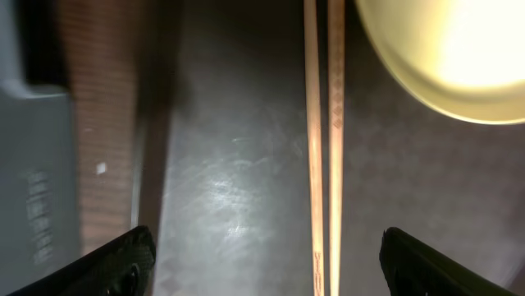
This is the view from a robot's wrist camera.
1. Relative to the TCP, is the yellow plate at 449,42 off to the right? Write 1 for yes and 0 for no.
1
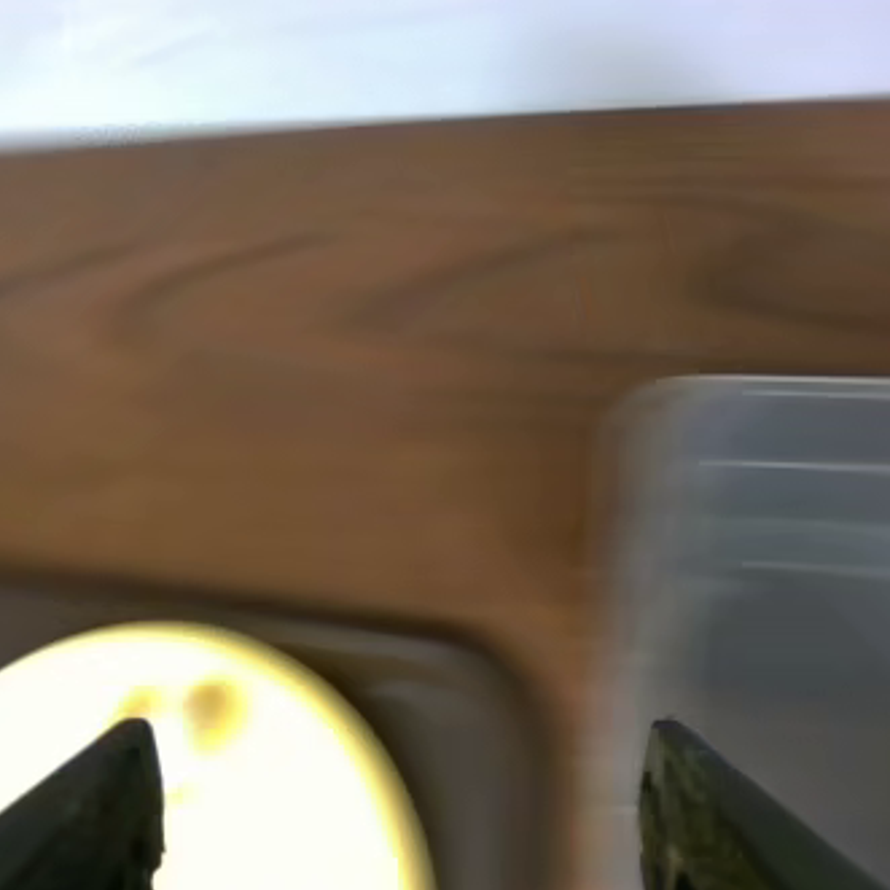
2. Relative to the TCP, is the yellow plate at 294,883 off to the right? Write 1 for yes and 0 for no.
0
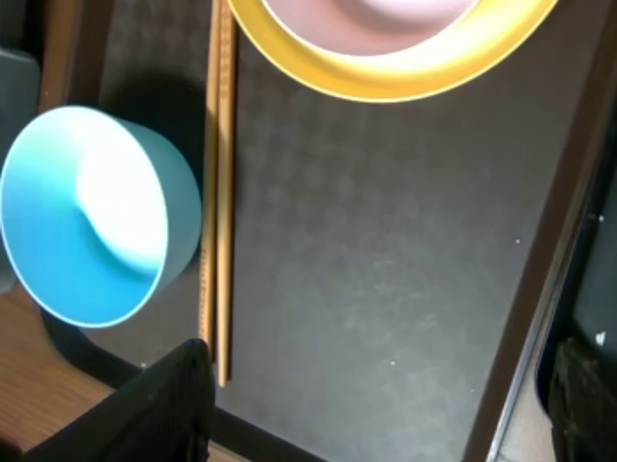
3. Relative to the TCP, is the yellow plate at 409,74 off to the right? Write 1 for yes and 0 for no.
1
